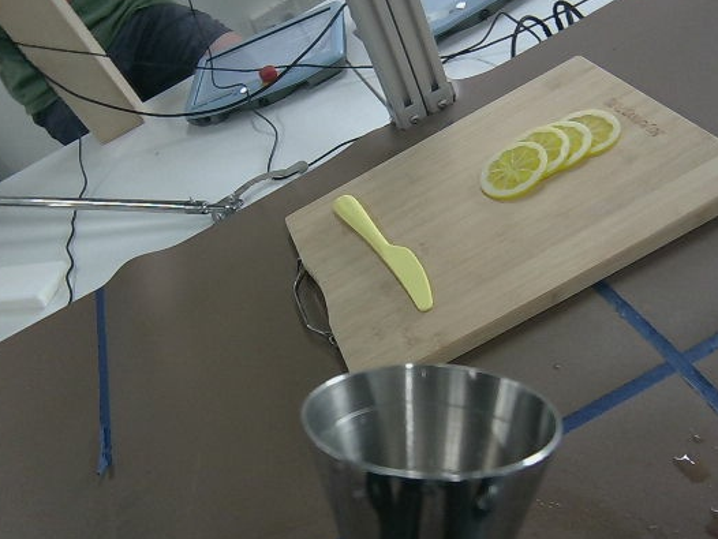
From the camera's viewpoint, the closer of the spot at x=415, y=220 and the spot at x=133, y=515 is the spot at x=133, y=515.
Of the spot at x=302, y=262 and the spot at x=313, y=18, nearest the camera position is the spot at x=302, y=262.
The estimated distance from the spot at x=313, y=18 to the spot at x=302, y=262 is 73.6 cm.
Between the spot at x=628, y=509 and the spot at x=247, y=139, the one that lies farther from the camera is the spot at x=247, y=139.
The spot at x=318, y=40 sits 108.3 cm from the camera.
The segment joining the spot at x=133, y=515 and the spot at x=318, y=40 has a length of 84.3 cm.
